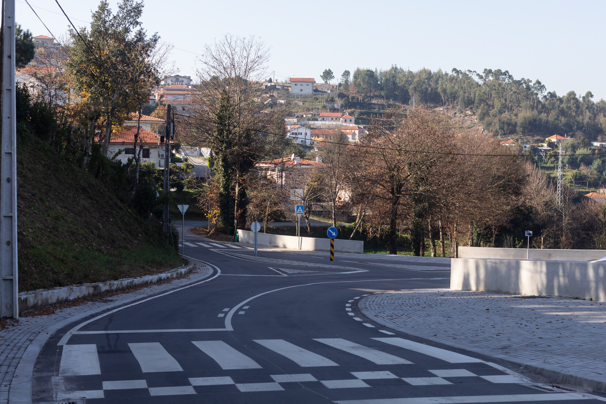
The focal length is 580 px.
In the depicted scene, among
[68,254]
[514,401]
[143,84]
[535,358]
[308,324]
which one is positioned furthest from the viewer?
[143,84]

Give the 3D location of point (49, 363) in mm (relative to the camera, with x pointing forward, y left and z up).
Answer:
(7884, 3433, -2189)

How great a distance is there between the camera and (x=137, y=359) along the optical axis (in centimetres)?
823

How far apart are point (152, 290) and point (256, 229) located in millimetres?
16648

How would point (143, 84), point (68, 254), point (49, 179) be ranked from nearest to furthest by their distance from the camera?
point (68, 254), point (49, 179), point (143, 84)

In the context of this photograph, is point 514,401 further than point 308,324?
No

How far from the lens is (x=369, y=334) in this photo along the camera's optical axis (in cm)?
1116

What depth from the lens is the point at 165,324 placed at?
39.4ft

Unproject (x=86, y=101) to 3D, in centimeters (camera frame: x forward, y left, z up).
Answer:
(4735, 1769, 823)

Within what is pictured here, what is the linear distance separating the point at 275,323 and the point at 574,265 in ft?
31.2

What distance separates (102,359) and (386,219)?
3886 cm

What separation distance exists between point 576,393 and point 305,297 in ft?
40.1

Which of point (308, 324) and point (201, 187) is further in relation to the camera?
point (201, 187)

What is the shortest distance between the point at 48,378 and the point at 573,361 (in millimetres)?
7011

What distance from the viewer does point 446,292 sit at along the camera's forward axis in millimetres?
20067

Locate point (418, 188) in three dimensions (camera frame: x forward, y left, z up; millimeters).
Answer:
(44540, -8953, 1078)

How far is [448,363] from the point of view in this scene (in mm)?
8385

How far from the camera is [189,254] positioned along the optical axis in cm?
3874

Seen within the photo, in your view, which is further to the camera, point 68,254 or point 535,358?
point 68,254

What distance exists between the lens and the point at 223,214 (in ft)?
176

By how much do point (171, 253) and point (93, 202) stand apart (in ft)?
18.9

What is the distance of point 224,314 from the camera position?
13838 millimetres

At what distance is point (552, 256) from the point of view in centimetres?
4331
